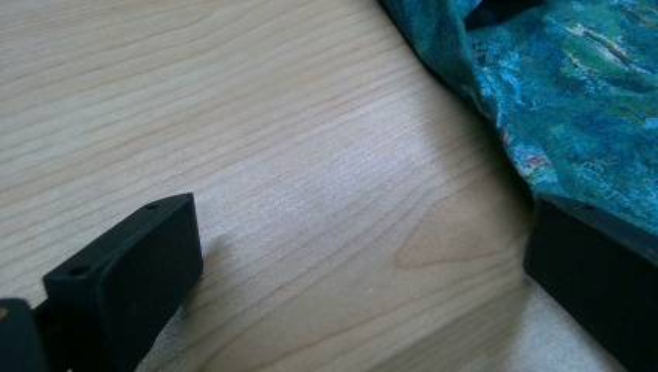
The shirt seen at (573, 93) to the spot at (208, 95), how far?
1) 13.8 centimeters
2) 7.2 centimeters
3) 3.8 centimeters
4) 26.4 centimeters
1) 13.8 centimeters
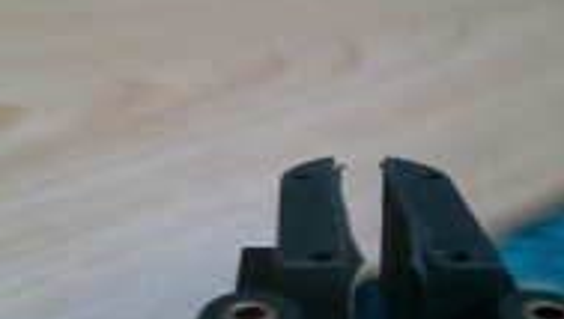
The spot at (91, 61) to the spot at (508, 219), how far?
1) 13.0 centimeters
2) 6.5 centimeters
1) 13.0 centimeters
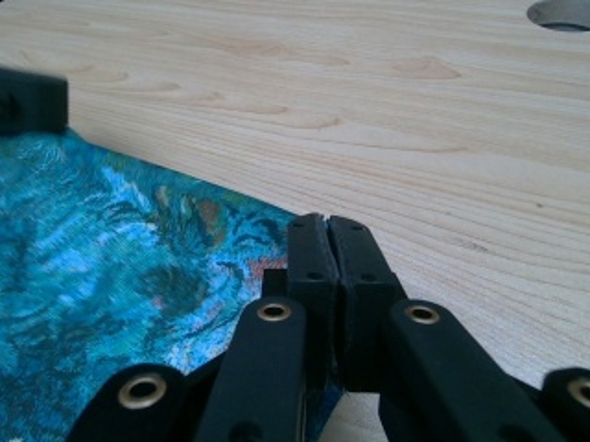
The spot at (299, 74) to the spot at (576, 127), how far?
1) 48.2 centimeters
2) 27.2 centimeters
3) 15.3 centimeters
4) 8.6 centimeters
3) 15.3 centimeters
